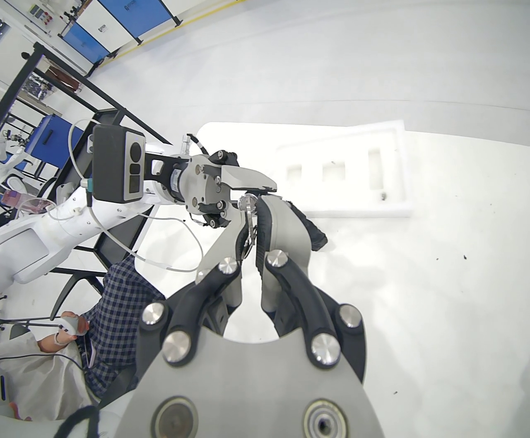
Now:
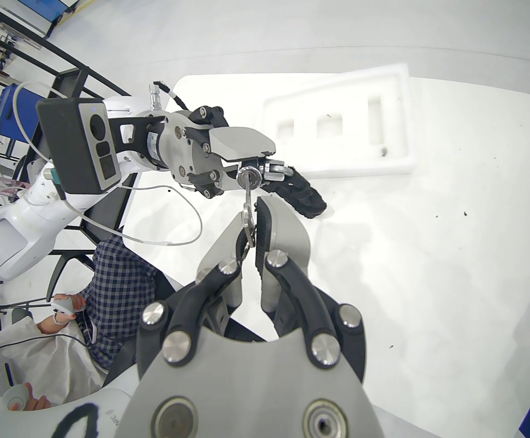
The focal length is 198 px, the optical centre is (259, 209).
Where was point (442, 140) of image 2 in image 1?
[439, 187]
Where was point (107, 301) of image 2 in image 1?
[110, 324]
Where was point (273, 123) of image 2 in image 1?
[284, 167]
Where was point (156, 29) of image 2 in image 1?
[187, 79]
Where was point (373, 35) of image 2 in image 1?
[378, 90]
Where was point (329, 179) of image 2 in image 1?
[332, 218]
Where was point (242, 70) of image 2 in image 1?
[259, 117]
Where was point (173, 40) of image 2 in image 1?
[200, 89]
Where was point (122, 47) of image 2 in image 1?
[155, 91]
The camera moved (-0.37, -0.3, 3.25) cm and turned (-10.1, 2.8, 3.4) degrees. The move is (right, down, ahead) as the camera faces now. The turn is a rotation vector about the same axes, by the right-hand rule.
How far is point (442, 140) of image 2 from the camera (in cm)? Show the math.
In image 1: (439, 187)
Lens distortion: too large to triangulate
Depth ≈ 33.2 cm
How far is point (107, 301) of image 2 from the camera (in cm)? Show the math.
In image 1: (110, 324)
Lens distortion: too large to triangulate
Depth ≈ 58.8 cm
